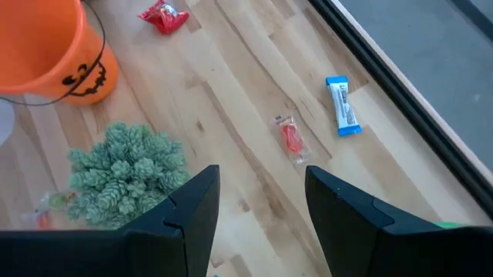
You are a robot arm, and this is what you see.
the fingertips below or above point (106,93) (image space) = Below.
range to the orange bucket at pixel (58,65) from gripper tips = 0.333 metres.
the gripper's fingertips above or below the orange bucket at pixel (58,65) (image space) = Below.
